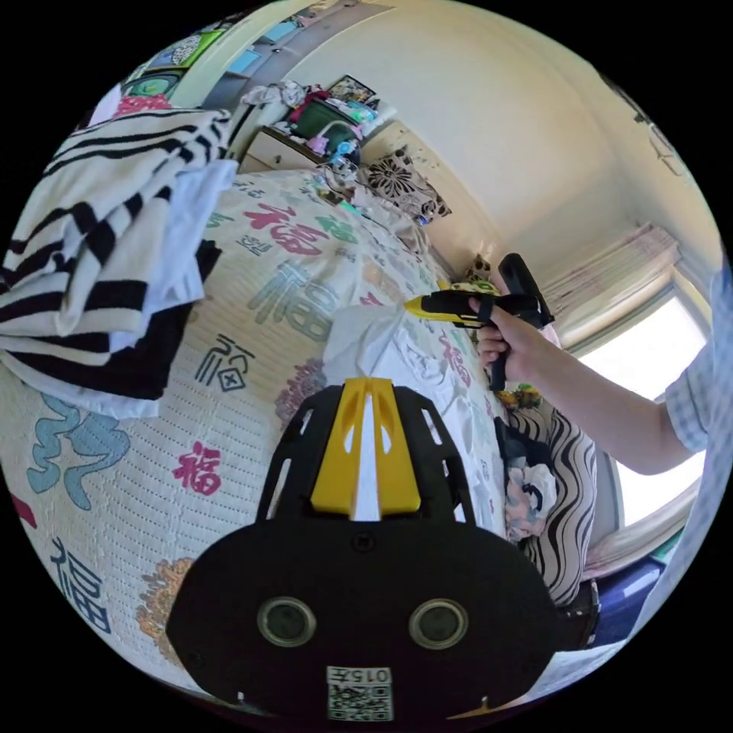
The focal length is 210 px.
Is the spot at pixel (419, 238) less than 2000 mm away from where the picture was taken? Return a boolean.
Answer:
true
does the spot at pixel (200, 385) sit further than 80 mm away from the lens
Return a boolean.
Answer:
true
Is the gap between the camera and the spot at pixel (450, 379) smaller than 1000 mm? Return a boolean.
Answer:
true
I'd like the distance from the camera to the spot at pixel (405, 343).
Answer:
470 mm
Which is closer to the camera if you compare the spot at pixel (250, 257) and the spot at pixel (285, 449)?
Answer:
the spot at pixel (285, 449)
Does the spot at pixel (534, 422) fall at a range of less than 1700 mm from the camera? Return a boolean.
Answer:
true
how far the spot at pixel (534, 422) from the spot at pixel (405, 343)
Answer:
918 mm
